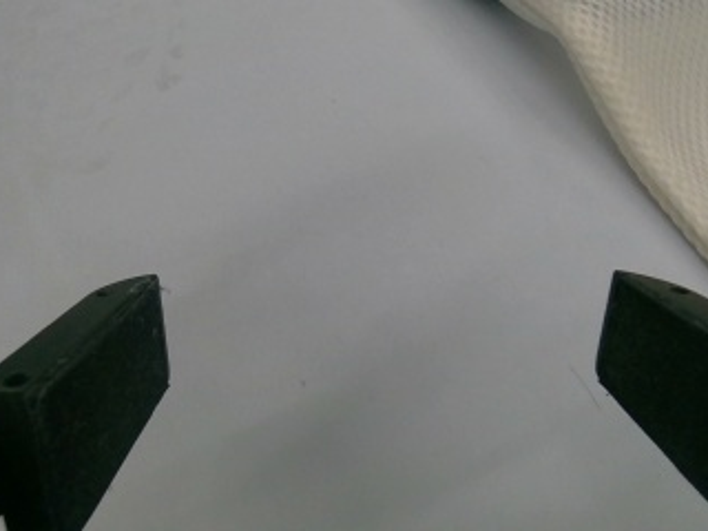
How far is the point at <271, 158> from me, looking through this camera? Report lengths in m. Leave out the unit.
0.196
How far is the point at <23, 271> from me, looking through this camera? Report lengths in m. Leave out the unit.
0.179
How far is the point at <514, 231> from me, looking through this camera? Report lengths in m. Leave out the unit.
0.168
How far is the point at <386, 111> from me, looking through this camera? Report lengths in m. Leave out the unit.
0.202
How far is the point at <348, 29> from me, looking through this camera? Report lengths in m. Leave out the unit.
0.233
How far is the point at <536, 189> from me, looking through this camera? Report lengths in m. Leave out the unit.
0.176
